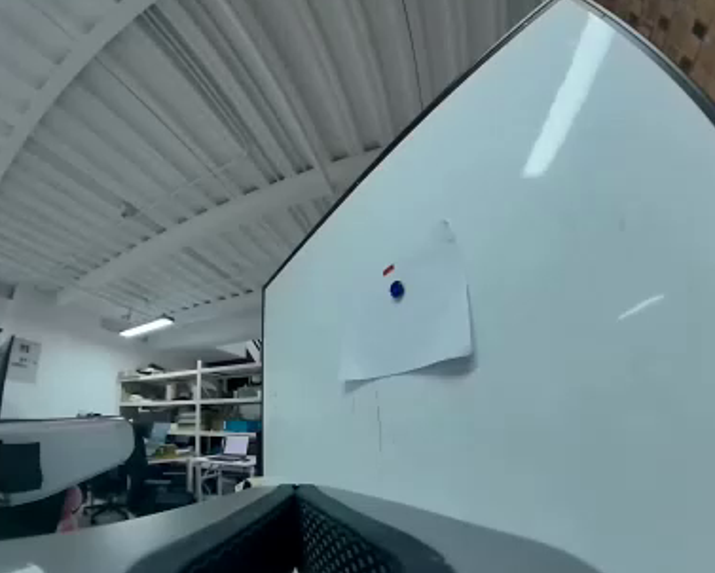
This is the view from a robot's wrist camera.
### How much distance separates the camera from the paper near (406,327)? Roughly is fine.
around 462 mm

